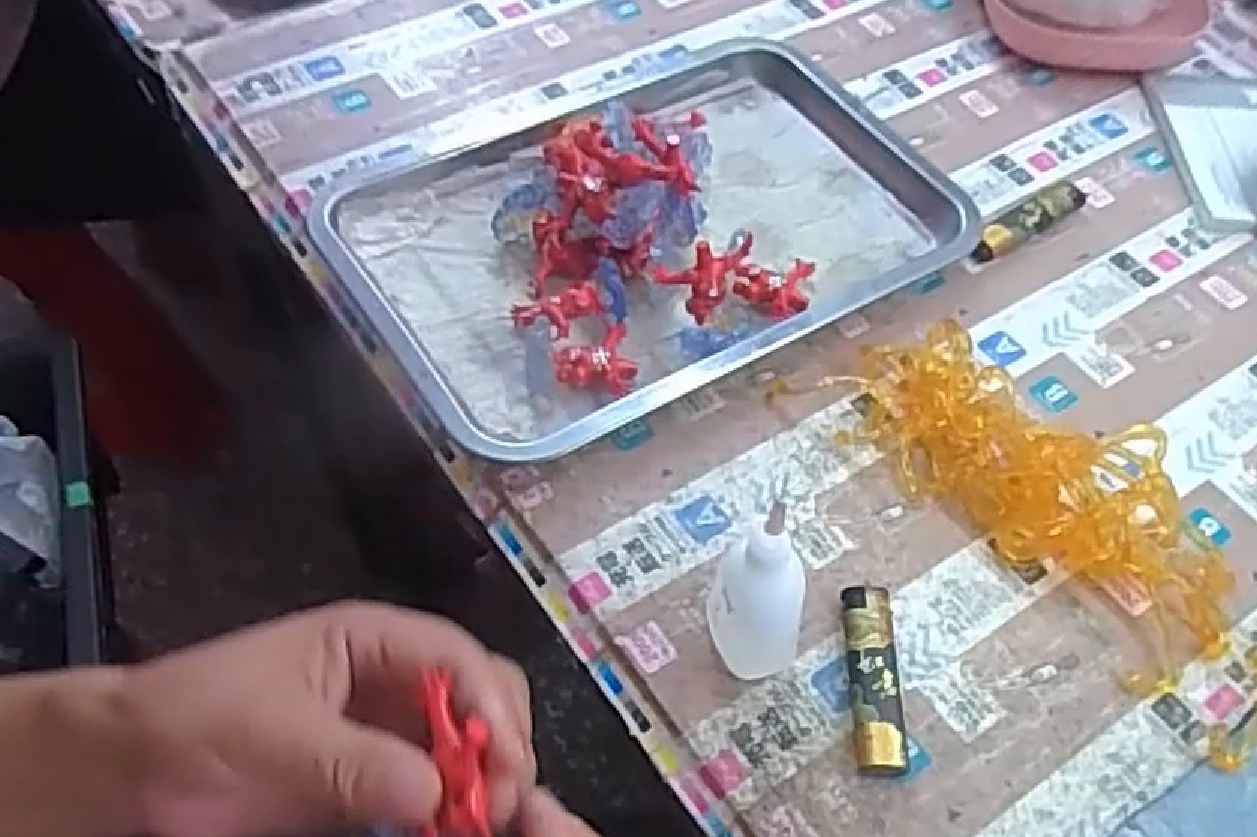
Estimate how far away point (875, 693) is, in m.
0.397
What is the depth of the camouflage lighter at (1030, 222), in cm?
54.9
